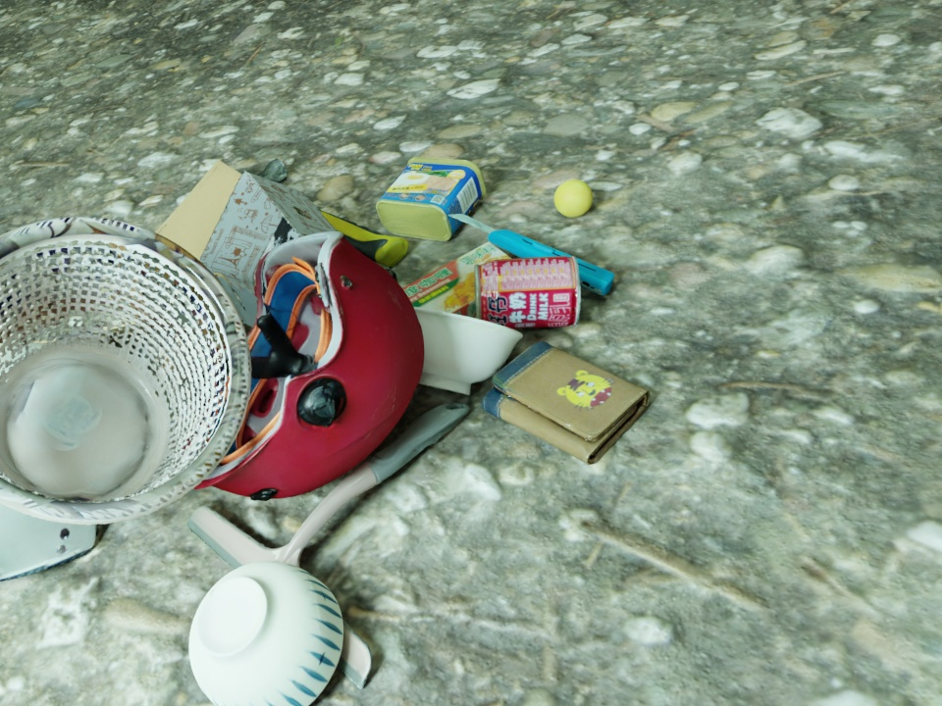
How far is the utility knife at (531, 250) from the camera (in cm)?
92.2
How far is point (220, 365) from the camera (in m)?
0.962
